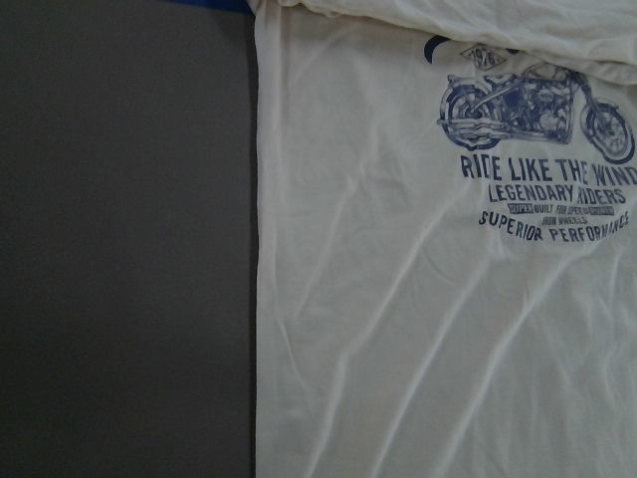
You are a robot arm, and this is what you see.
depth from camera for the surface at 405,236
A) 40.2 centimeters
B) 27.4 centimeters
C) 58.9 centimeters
B
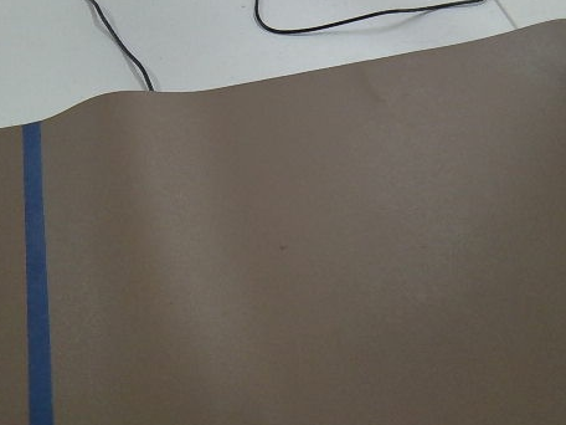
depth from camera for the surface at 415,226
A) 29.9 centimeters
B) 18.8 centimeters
A
